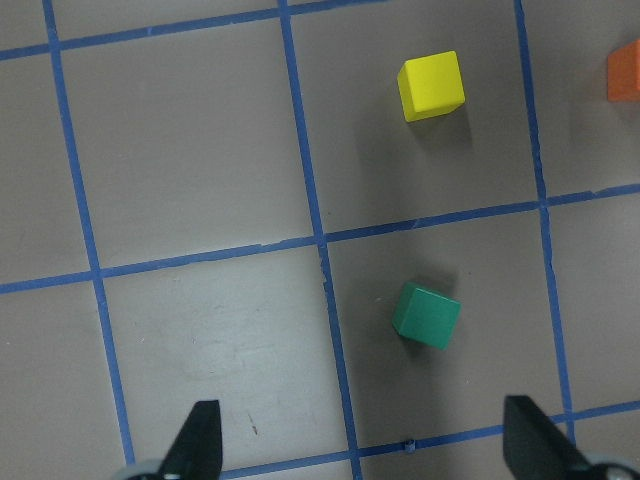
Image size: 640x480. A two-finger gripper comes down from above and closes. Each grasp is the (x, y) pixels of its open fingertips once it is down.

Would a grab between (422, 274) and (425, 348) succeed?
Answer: Yes

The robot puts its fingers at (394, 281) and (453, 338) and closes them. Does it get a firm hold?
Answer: Yes

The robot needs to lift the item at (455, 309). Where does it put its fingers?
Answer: [[417, 270], [424, 352]]

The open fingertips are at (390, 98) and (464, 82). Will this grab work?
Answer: Yes

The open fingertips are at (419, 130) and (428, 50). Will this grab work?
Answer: Yes

